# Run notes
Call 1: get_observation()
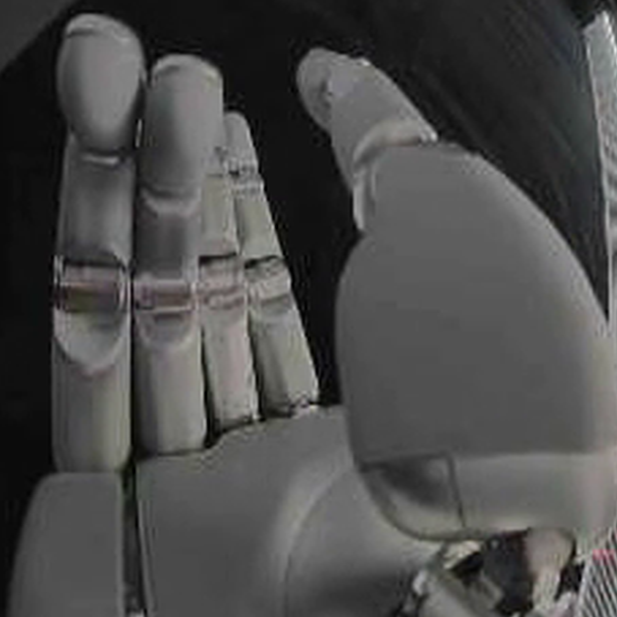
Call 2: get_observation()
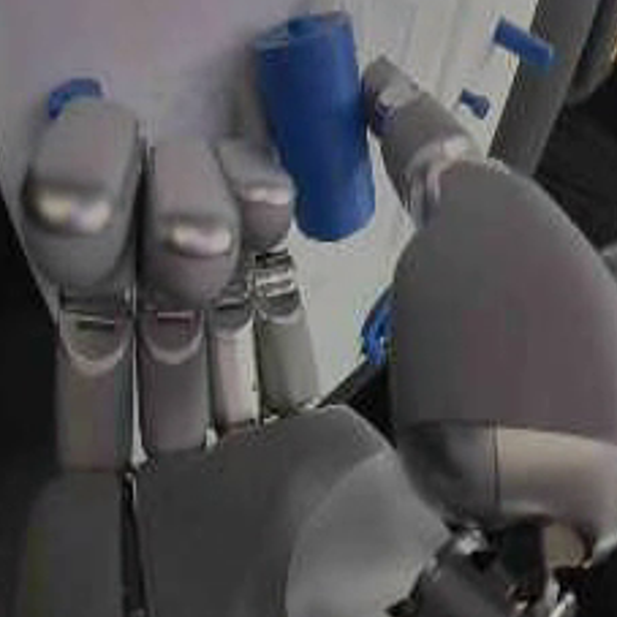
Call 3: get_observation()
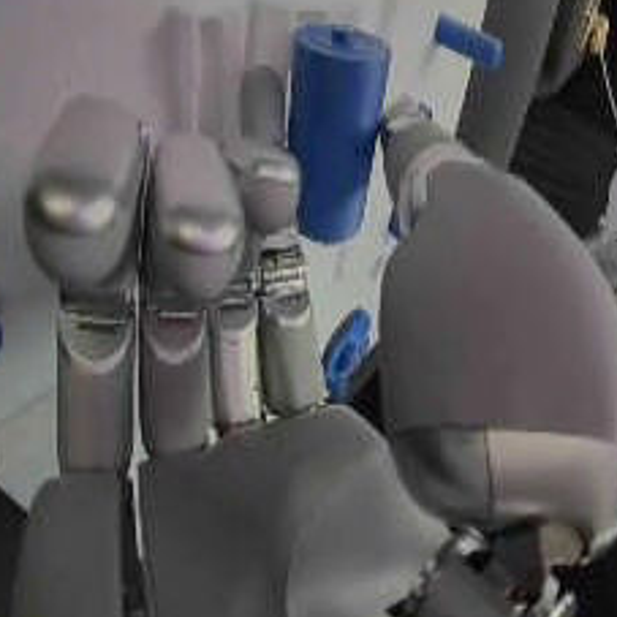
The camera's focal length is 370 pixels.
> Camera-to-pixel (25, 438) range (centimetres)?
13
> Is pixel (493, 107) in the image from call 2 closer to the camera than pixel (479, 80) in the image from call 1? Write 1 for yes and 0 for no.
1
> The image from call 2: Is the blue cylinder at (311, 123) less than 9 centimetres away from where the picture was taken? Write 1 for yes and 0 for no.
0
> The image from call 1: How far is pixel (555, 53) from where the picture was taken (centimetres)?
154
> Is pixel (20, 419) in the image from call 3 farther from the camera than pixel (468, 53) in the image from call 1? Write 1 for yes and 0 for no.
0
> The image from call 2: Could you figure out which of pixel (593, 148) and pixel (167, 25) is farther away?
pixel (593, 148)
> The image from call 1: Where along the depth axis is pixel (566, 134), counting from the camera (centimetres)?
143
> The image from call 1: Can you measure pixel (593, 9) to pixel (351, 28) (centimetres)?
279
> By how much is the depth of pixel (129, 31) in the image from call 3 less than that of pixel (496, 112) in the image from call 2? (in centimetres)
21
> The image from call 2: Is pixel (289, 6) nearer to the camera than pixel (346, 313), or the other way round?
pixel (289, 6)
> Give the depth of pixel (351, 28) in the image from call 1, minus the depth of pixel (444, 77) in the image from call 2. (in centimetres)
59
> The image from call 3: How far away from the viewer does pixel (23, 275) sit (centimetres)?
10
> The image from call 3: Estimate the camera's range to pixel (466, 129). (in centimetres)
33
